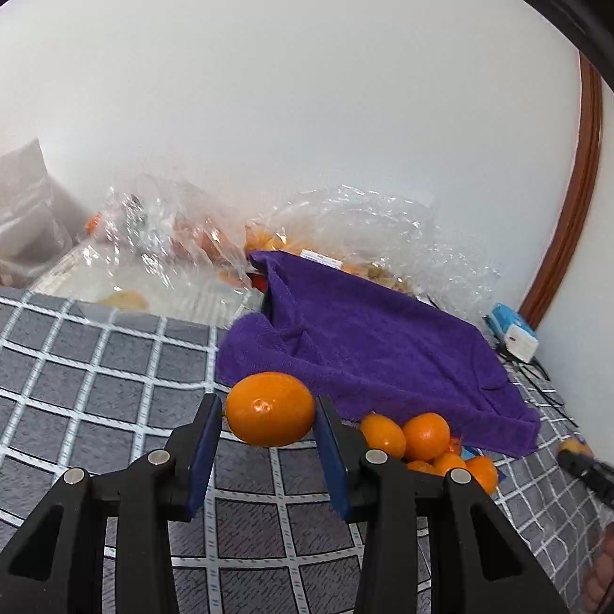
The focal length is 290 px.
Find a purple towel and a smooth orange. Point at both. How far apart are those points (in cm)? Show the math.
Purple towel: pixel (364, 344), depth ≈ 29.0 cm
Smooth orange: pixel (269, 408), depth ≈ 10.4 cm
Gap across the image ≈ 10.1 cm
Depth gap = 29.0 − 10.4 = 18.6 cm
Total distance = √(gap across the image² + depth gap²) = √(10.1² + 18.6²) = 21.2 cm
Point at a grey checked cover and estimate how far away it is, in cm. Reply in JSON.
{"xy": [46, 388], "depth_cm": 14.6}
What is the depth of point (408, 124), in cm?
35.5
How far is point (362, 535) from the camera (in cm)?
12.9
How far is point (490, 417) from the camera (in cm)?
19.4
